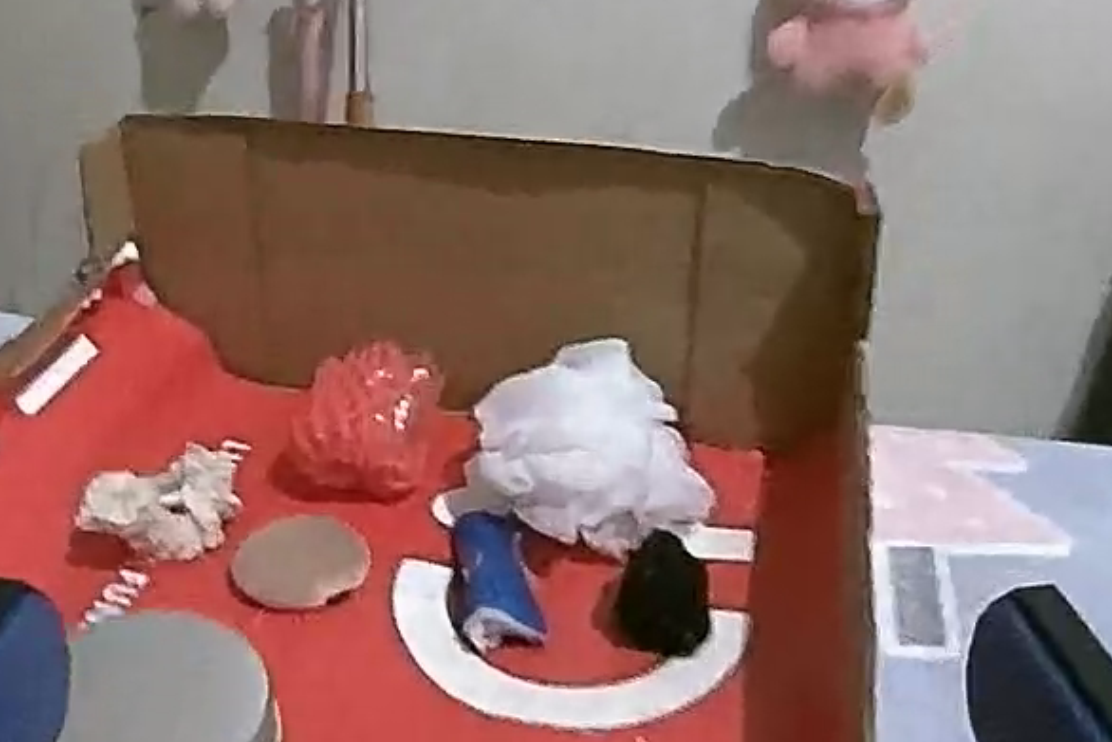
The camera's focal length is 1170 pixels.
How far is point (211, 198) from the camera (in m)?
0.550
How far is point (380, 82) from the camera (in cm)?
145.3
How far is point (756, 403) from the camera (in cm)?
52.3
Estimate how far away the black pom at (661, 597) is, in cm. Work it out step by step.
Physical size ≈ 4.6 cm
Edges: (661, 530), (661, 655)
Size in the image = 655 − 530 = 125 px
Depth = focal length × physical size ÷ size in the image = 1170 × 4.6 ÷ 125 = 43.1 cm
